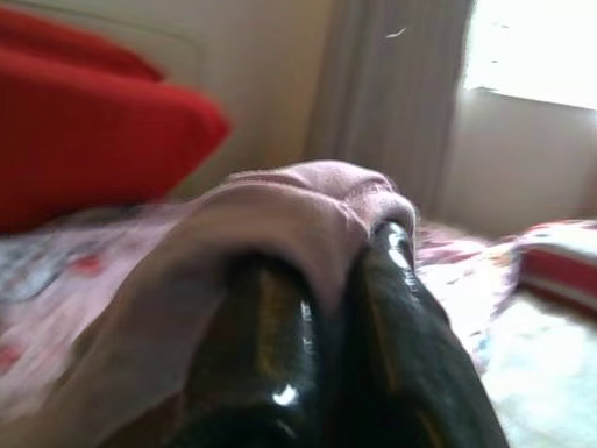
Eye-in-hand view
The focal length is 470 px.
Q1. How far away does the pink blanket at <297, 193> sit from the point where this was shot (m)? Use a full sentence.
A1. The pink blanket at <297, 193> has a depth from the camera of 0.084 meters.

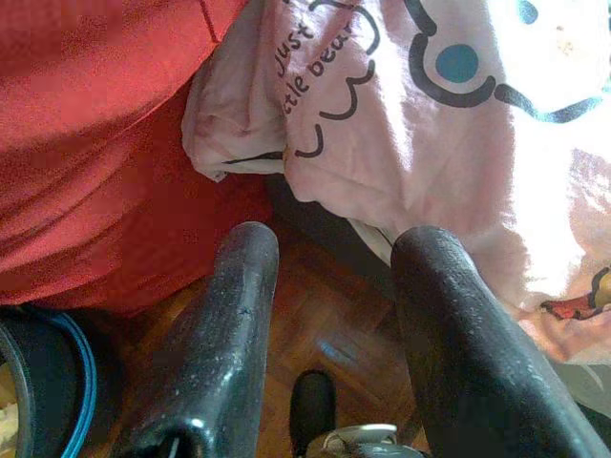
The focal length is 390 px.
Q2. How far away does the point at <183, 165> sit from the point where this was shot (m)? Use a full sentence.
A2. The point at <183, 165> has a depth from the camera of 0.451 meters.

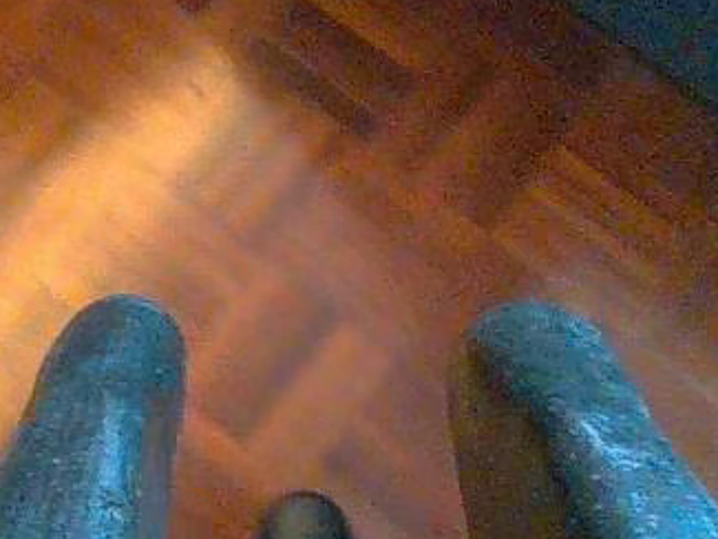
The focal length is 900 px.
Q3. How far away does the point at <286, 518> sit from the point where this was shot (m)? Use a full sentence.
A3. The point at <286, 518> has a depth from the camera of 0.662 meters.

